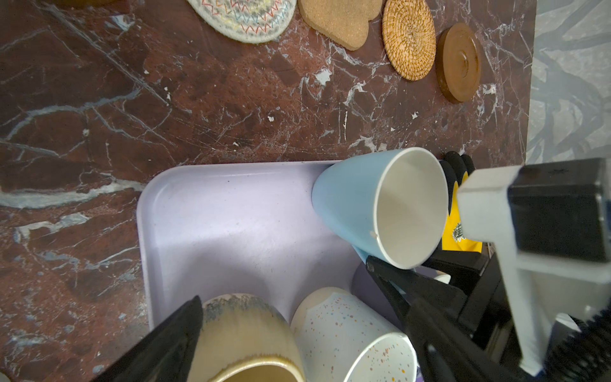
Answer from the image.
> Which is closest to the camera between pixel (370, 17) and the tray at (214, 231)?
tray at (214, 231)
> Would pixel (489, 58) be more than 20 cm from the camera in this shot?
yes
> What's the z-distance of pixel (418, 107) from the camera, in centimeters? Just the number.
31.3
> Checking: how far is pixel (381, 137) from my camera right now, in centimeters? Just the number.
28.3
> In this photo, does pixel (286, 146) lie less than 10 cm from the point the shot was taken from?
no
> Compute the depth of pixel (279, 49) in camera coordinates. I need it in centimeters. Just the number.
21.1
